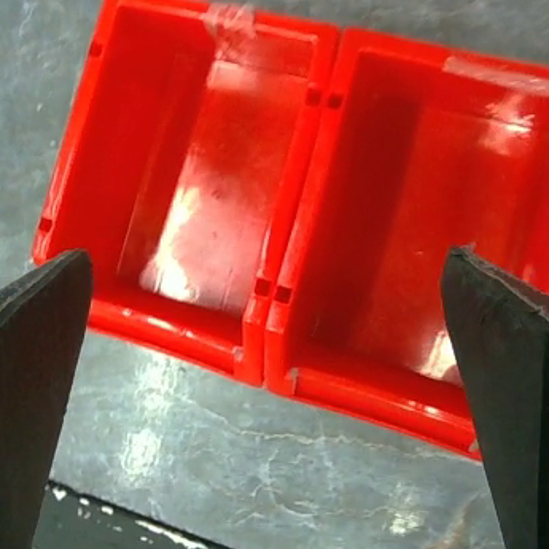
**Would the gripper have to move left or right to meet the red plastic tray at (188, 140)?**
left

**How far forward along the tool axis does the red plastic tray at (188, 140) sit relative to the gripper's fingertips? Answer in inches. Number only.**
7.0

